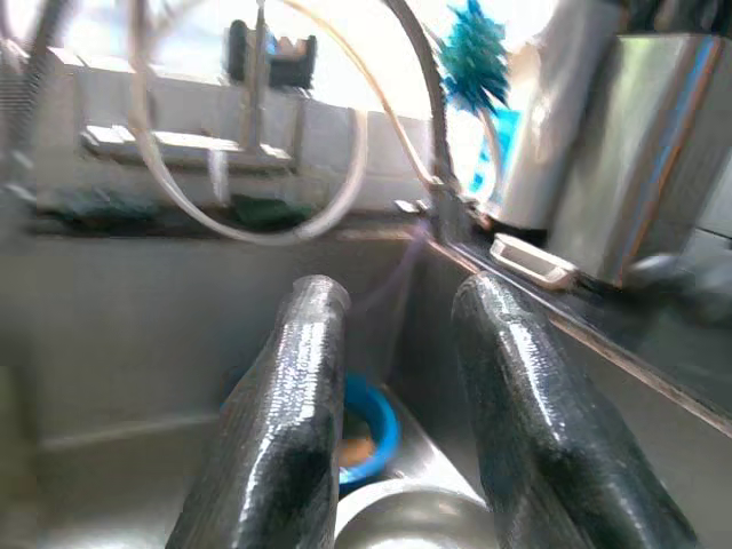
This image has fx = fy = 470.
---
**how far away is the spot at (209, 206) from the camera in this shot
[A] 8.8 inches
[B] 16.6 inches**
B

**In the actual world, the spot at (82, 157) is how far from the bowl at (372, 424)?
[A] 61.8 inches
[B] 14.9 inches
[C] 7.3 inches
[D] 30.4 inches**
B

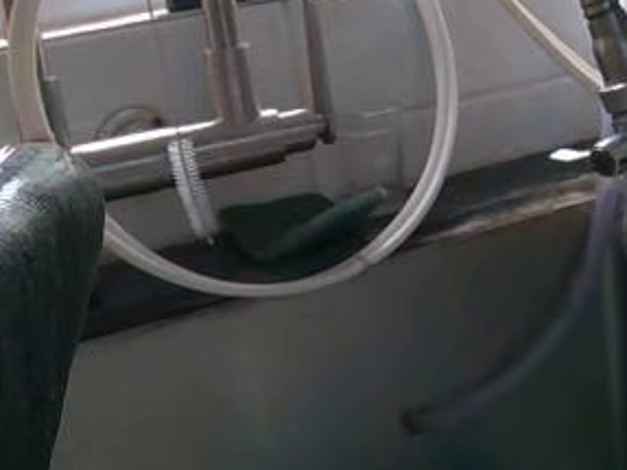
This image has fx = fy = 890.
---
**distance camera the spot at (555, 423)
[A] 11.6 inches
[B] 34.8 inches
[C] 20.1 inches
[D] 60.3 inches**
C

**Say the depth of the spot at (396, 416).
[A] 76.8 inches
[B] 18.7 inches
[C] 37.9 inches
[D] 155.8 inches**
B

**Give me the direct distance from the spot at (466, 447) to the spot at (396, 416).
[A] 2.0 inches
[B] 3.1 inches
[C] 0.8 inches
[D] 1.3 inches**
A

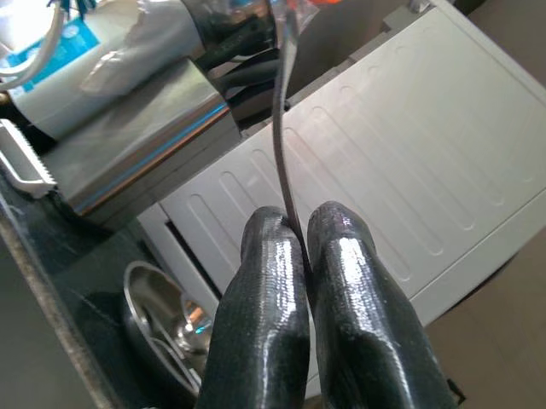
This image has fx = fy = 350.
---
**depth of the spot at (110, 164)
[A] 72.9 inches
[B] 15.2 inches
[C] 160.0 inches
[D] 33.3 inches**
B

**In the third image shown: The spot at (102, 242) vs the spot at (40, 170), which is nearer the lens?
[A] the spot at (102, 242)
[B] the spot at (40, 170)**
B

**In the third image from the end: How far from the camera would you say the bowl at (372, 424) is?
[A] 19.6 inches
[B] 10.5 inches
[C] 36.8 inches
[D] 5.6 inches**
A

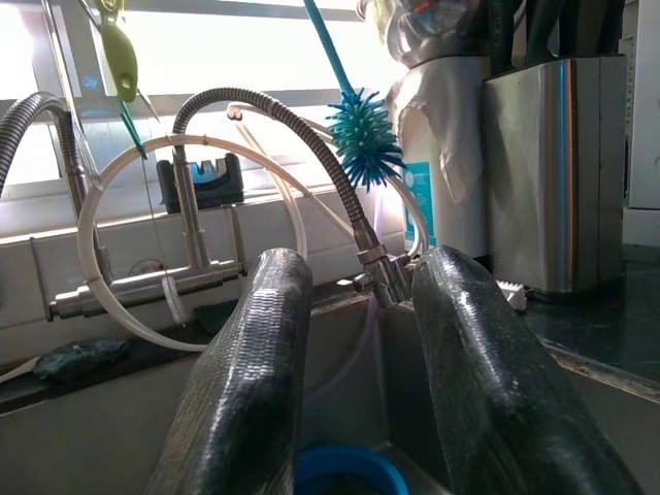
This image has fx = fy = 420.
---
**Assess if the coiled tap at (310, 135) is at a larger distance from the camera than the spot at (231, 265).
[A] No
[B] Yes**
A

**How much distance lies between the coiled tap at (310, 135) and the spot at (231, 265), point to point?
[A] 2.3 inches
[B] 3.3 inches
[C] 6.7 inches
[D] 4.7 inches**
C

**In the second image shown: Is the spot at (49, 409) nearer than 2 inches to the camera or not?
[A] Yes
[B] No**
B

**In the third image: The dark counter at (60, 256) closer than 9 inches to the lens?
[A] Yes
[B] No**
B

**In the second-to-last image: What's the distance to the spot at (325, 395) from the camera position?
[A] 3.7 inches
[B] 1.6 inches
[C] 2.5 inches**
C

